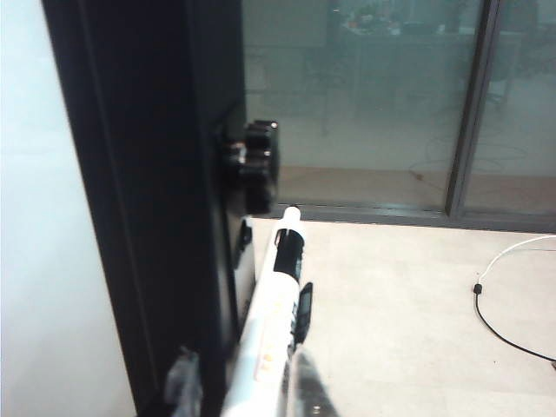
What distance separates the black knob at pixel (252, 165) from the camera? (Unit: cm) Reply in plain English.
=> I'd say 8.1 cm.
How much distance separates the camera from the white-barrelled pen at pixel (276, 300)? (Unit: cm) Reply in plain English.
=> 11.0 cm or so.
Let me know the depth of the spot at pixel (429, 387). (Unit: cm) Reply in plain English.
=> About 110.5 cm.
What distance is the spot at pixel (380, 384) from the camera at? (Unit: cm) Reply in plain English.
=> 110.9 cm or so.
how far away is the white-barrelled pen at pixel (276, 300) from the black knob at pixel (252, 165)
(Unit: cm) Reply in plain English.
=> They're about 4.5 cm apart.
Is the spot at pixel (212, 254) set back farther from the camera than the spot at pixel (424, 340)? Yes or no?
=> no
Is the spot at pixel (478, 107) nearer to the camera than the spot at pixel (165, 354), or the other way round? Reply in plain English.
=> Should be the spot at pixel (165, 354).
